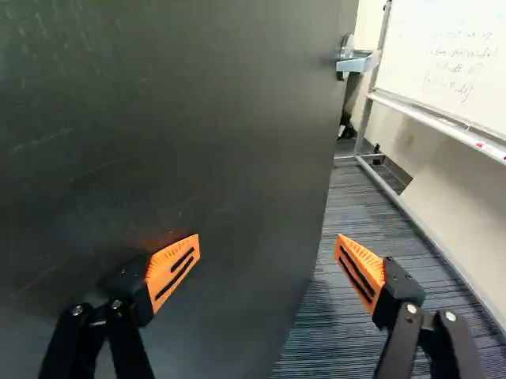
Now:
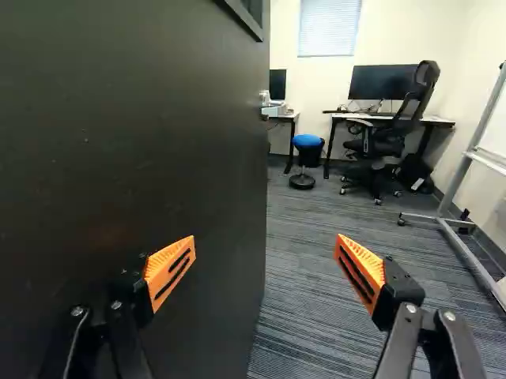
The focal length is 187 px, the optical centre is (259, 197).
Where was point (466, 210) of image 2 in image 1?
[377, 144]
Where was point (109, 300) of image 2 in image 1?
on the gripper
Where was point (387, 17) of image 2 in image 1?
out of view
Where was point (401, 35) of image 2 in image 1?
out of view
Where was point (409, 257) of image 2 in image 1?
[341, 192]
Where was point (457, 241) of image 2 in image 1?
[371, 172]
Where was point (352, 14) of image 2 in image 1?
out of view
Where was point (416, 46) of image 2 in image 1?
out of view
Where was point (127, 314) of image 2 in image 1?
on the gripper
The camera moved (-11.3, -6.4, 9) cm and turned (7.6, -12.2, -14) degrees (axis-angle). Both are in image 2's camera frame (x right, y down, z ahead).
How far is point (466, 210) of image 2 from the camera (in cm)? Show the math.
In image 1: (377, 144)
Lens distortion: too large to triangulate
Depth by eye ≈ 156.4 cm
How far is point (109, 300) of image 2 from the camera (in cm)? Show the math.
In image 1: it moves with the camera, so can't triangulate
Depth by eye ≈ 10.0 cm
